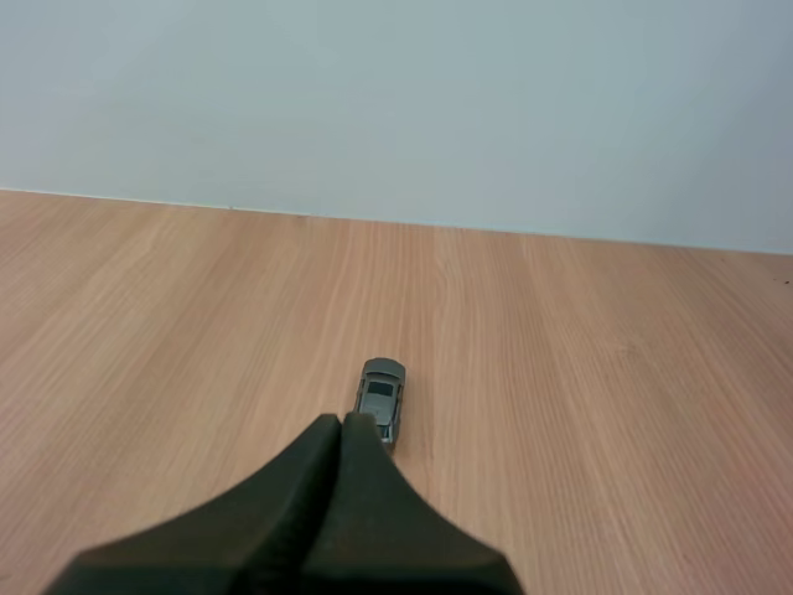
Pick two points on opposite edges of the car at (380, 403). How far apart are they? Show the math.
True size ≈ 2.4 cm
Edges: (357, 400), (400, 406)
Apparent size = √((400 − 357)² + (406 − 400)²) = 43 px
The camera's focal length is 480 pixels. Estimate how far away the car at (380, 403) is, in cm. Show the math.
Distance = focal length × true size / apparent size = 480 × 2.4 / 43 = 26.8 cm
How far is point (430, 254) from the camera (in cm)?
42.8
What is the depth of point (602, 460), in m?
0.265
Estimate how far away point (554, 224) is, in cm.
46.7
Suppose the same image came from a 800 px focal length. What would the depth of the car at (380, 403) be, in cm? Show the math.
Distance = focal length × true size / apparent size = 800 × 2.4 / 43 = 44.7 cm
